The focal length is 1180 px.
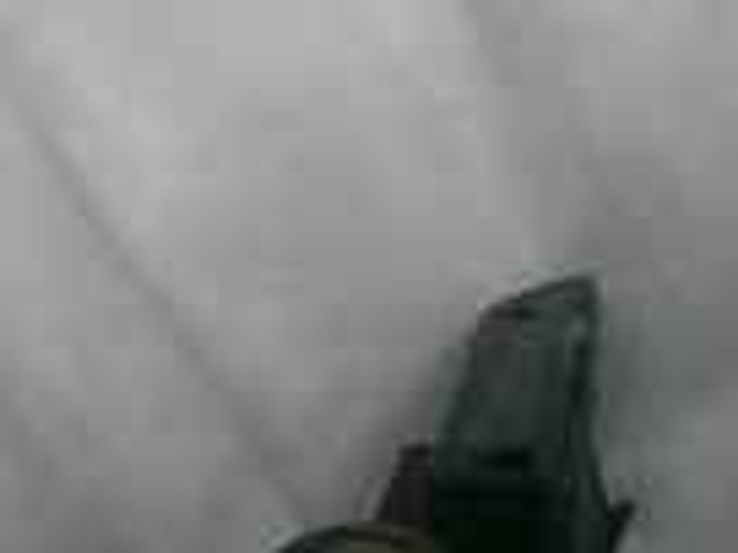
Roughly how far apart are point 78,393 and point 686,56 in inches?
3.05

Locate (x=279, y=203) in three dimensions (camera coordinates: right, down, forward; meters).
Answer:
(-0.009, -0.008, 0.144)

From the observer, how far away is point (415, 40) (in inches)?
5.83

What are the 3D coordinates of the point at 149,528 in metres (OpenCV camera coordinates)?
(-0.022, 0.027, 0.130)

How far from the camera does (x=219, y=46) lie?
0.15m

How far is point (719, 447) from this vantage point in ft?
0.39

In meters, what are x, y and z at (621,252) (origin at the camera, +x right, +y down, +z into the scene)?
(0.028, -0.003, 0.130)

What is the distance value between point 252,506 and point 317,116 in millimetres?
47

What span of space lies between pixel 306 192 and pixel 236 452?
32 mm

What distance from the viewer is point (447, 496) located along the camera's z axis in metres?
0.08

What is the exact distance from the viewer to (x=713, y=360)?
0.399 feet

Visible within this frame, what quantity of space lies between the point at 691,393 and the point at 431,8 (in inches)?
2.33

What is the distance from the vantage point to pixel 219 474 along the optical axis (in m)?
0.13

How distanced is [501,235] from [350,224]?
0.02 meters

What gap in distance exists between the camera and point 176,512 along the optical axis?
0.13m

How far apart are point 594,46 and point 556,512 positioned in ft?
0.24

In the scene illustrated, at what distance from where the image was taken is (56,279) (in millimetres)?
145

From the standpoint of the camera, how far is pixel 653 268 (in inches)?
5.03
